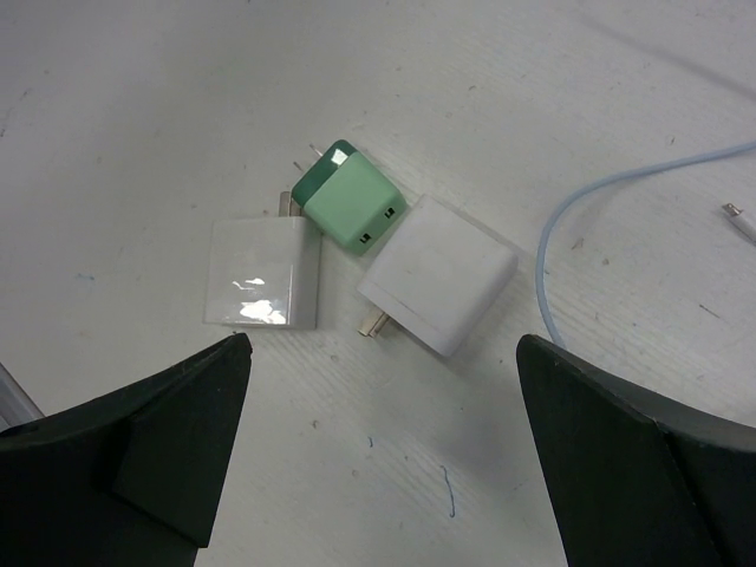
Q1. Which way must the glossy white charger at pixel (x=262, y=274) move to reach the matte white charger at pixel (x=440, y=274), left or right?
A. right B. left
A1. A.

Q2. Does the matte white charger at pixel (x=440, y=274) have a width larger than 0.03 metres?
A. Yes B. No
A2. A.

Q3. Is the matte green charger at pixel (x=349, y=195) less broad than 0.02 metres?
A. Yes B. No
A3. B.

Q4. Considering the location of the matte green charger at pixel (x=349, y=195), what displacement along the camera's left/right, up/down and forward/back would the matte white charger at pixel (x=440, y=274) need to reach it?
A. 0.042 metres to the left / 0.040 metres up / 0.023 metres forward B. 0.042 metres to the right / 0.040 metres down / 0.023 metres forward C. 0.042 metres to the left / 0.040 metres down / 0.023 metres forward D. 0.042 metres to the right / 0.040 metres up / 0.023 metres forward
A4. A.

